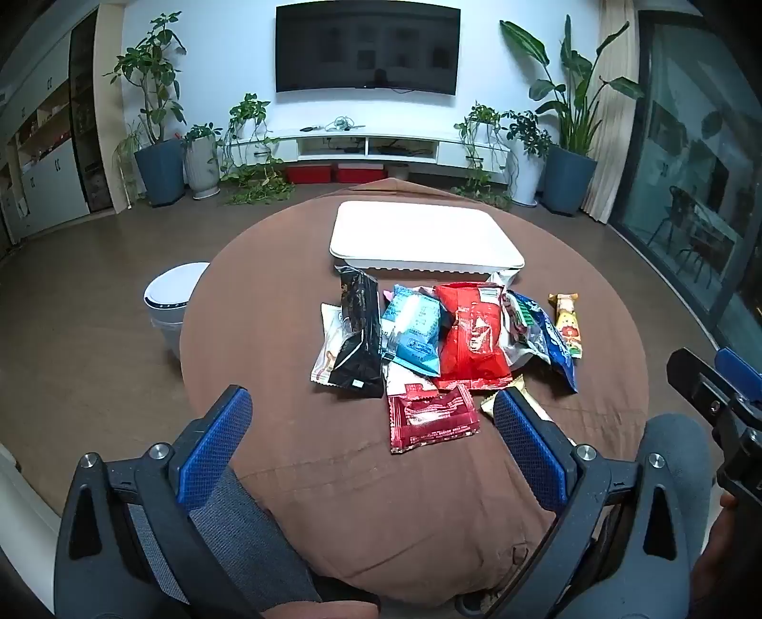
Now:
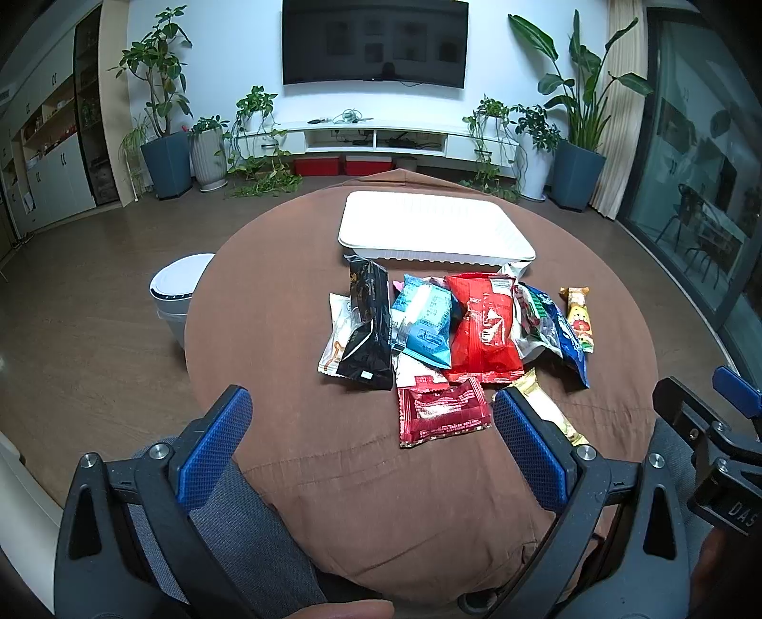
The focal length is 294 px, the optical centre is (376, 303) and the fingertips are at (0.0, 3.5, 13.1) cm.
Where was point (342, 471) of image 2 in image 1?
[335, 476]
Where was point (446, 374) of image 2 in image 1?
[436, 381]
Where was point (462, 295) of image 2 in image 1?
[451, 304]
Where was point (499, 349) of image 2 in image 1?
[487, 356]
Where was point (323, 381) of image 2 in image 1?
[315, 390]
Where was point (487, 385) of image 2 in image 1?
[476, 392]
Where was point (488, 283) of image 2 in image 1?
[477, 292]
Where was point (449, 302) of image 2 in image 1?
[438, 311]
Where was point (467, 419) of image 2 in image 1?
[456, 425]
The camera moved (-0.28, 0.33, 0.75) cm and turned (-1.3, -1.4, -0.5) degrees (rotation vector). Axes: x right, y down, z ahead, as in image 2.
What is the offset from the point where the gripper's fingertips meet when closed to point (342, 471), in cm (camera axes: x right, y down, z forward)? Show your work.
Same point in image 1: (335, 476)
Lens distortion: too large to triangulate
Estimated depth ≈ 20.8 cm
Right of the camera ≈ -2.7 cm
Down from the camera ≈ 13.5 cm
From the fingertips = (right, down, depth) − fingertips = (-2.7, 13.5, 20.8) − (0.0, 3.5, 13.1) = (-2.7, 10.0, 7.7) cm
Between the fingers? no
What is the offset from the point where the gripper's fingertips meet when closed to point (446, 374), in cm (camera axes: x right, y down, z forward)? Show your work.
Same point in image 1: (436, 381)
Lens distortion: small
Without the rotation = (436, 381) rotated by (1.3, 1.4, 0.5) degrees = (442, 375)
Shift in x = 442 − 446 = -4 px, too small to triangulate
Estimated depth ≈ 26.2 cm
Right of the camera ≈ 6.6 cm
Down from the camera ≈ 6.5 cm
From the fingertips = (right, down, depth) − fingertips = (6.6, 6.5, 26.2) − (0.0, 3.5, 13.1) = (6.6, 3.0, 13.1) cm
Between the fingers? no
